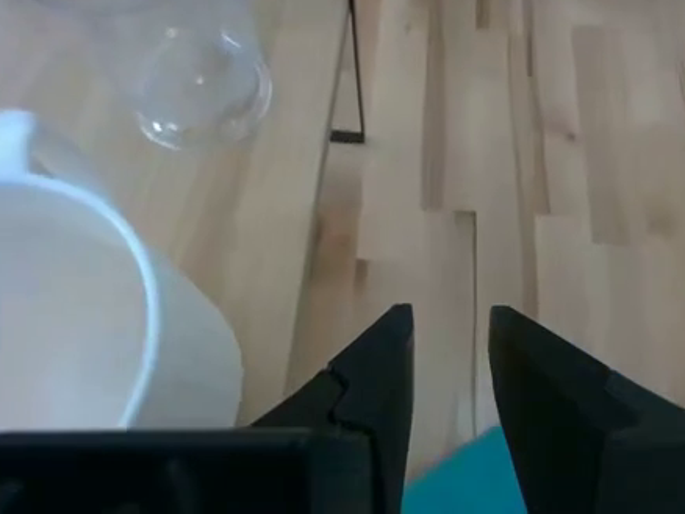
From the fingertips, how would one move along the gripper's axes to arrive at the handle at pixel [17, 141] (millimeters)?
117 mm to the left, then 33 mm up, then 42 mm forward
Tell the distance of the fingers tips to the mug at pixel [43, 247]. Use millimeters.
117 mm
Give me the in-plane correction for aiming the gripper at the teal cloth at pixel [469, 485]. Use millimeters.
27 mm to the right, then 185 mm down
Along the approach direction, how far must the gripper still advance to reach the teal cloth at pixel [469, 485] (millimeters)?
135 mm
